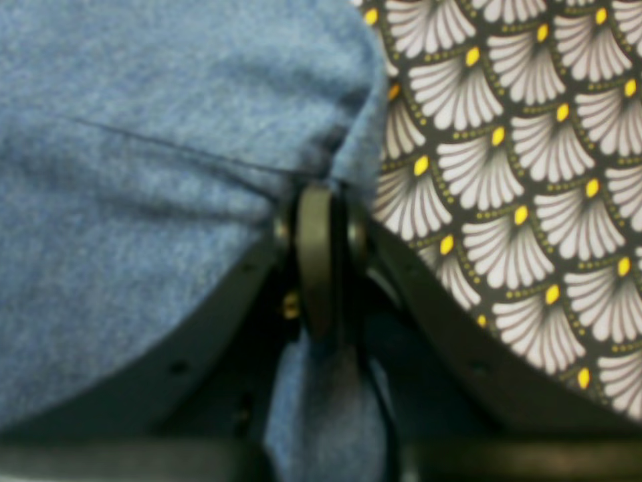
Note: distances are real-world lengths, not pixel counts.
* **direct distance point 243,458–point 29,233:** 105 millimeters
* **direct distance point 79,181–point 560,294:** 151 millimeters
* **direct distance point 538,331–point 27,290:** 154 millimeters
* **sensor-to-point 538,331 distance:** 115 millimeters
